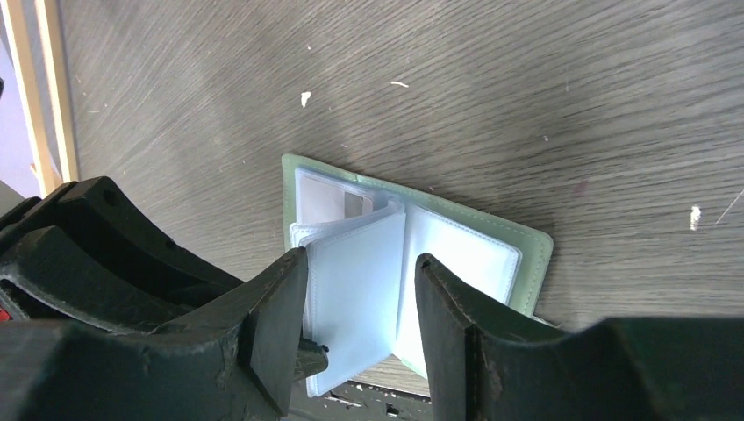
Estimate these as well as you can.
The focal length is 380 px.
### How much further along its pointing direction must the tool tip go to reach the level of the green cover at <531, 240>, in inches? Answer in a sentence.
For the fingertips to be even with the green cover at <531, 240>, the arm must advance 0.5 in.

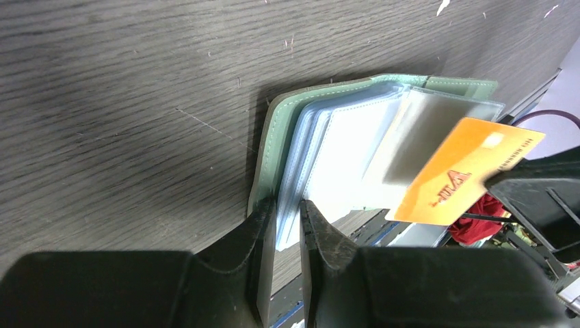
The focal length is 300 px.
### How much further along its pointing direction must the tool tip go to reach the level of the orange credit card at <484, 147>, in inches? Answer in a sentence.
For the fingertips to be even with the orange credit card at <484, 147>, the arm must advance 1.1 in.

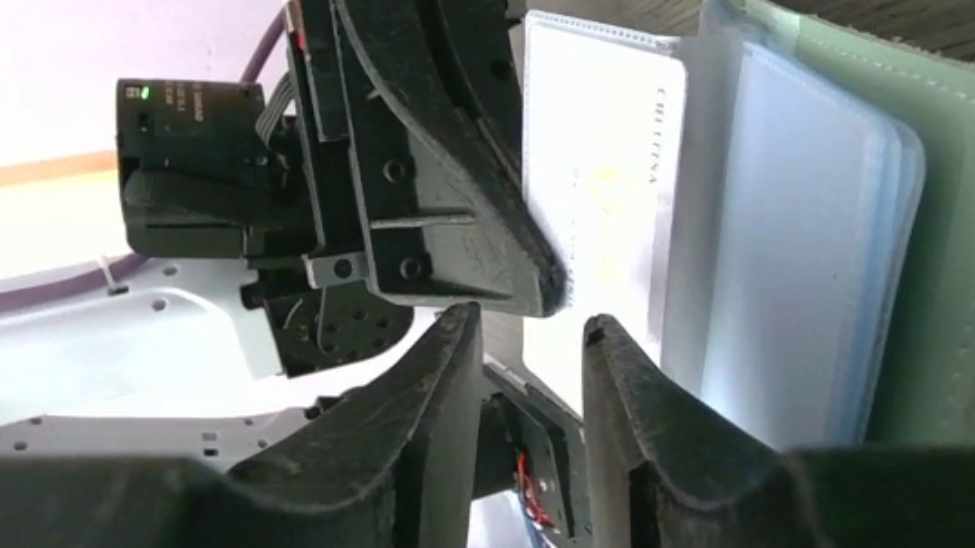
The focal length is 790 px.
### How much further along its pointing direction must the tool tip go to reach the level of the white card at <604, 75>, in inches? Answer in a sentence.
For the fingertips to be even with the white card at <604, 75>, the arm must advance 1.6 in.

